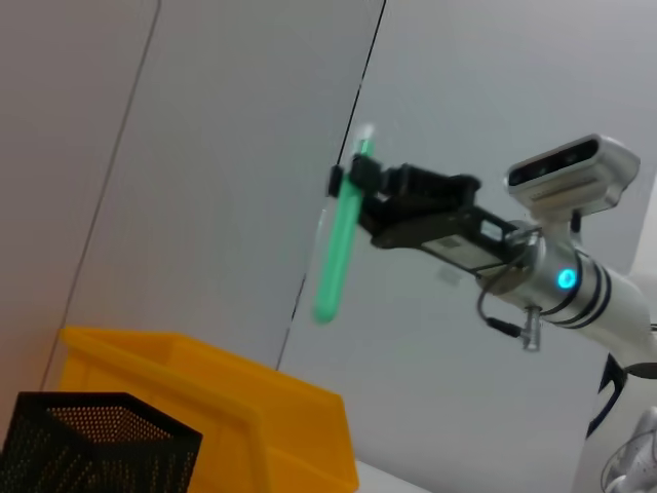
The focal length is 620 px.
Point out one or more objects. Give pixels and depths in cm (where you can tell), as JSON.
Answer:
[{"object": "green glue stick", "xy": [339, 248]}, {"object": "trash can", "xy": [217, 406], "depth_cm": 41.2}, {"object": "pen holder", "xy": [93, 447], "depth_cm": 29.1}]

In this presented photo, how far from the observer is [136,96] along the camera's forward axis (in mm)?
535

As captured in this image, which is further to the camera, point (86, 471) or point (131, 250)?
point (131, 250)

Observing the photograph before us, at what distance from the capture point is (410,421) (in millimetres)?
815

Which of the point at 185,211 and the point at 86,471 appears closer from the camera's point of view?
the point at 86,471

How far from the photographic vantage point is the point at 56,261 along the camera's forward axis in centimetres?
50.3

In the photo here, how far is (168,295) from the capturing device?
63.5cm

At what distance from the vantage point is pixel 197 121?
0.612m

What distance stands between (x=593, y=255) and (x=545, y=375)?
16.0 centimetres

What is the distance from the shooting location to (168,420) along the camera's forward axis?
0.361 m

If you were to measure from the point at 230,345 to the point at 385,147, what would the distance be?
352mm

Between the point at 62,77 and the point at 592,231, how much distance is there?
24.51 inches

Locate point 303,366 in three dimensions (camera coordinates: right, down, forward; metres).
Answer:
(-0.026, 0.164, 0.877)

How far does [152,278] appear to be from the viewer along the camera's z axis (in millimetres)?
608

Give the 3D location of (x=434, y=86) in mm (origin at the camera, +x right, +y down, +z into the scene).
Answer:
(157, -227, 875)

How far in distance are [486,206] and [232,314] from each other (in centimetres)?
35.9

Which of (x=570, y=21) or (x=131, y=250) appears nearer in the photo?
(x=131, y=250)

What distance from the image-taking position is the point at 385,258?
2.824 ft
